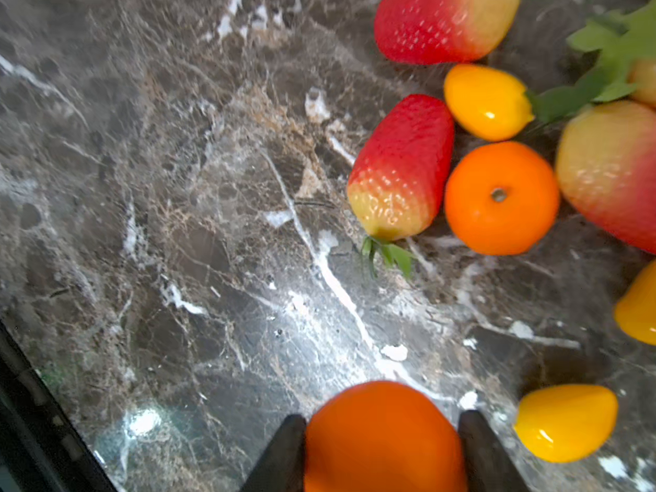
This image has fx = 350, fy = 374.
farther one between the spot at 263,275 and the spot at 594,441	the spot at 263,275
distance from camera to the spot at 211,297	20.6 cm
the spot at 265,458 z-depth	8.1 cm
the spot at 398,234 ↔ the spot at 265,458 distance	8.7 cm
nearer item, the spot at 28,209 vs the spot at 640,13	the spot at 640,13
